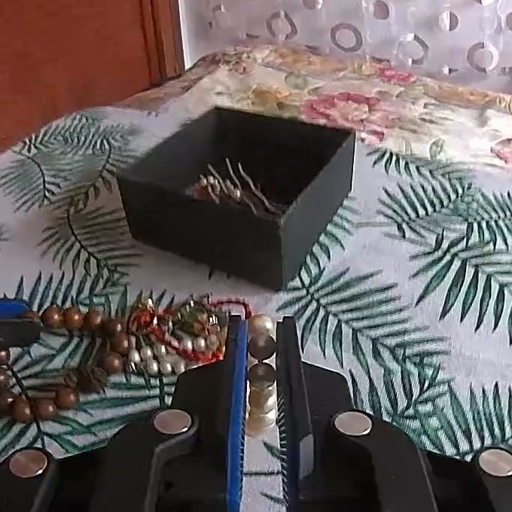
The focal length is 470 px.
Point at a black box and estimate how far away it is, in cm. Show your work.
Position in the image: (299, 166)
Edges: (149, 151), (331, 218)
Size in pixels = √((331 − 149)² + (218 − 151)²) = 194 px
True size ≈ 14.2 cm
Distance = focal length × true size / size in pixels = 470 × 14.2 / 194 = 34.4 cm
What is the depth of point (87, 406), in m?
0.22
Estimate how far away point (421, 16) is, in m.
1.87
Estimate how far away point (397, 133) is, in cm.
109.5
